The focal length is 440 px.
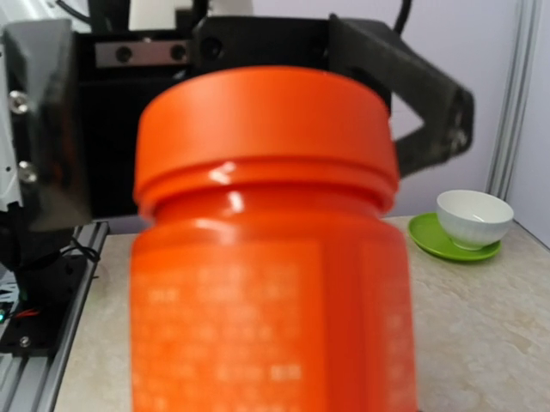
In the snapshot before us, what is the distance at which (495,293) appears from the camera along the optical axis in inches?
21.74

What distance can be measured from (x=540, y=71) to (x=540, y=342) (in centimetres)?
48.5

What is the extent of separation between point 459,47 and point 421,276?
409 millimetres

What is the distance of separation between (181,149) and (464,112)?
0.237ft

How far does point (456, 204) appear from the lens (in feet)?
2.26

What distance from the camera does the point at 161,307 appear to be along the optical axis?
62 mm

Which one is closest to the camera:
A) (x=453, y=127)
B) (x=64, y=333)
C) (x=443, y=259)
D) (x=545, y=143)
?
(x=453, y=127)

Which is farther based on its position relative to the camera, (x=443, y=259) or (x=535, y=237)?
(x=535, y=237)

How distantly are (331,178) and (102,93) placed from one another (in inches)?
3.82

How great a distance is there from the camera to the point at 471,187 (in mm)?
835

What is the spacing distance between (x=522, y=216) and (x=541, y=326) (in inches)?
13.78

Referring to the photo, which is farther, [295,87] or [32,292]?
[32,292]

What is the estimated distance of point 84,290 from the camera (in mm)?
541

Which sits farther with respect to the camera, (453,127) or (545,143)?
(545,143)

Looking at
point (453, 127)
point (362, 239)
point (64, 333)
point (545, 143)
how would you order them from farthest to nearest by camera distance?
point (545, 143) > point (64, 333) > point (453, 127) > point (362, 239)

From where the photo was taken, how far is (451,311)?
520 mm

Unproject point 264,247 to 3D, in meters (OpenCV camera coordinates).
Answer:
(-0.001, 0.006, 0.058)

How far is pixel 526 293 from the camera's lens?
0.55 metres

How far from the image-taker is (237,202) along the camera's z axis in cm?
6.3

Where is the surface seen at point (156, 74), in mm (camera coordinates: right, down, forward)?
(-40, -46, 148)

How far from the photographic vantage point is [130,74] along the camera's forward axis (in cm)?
14.4

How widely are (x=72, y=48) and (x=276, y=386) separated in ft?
0.29

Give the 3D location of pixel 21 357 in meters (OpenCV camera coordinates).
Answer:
(-0.272, 0.166, 0.427)
